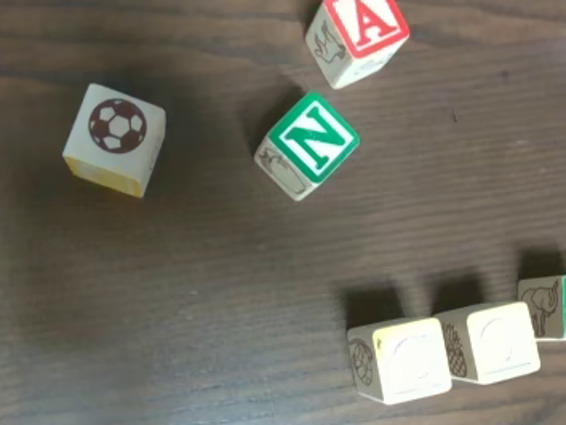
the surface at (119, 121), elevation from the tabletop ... 3.1 centimetres
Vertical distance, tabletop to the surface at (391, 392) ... 3.0 centimetres
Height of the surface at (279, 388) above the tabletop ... 0.0 centimetres
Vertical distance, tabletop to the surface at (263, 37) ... 0.0 centimetres
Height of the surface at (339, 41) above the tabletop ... 2.8 centimetres
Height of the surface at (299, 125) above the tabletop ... 3.0 centimetres
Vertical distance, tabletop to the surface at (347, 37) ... 3.1 centimetres
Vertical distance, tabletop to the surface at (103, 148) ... 3.1 centimetres
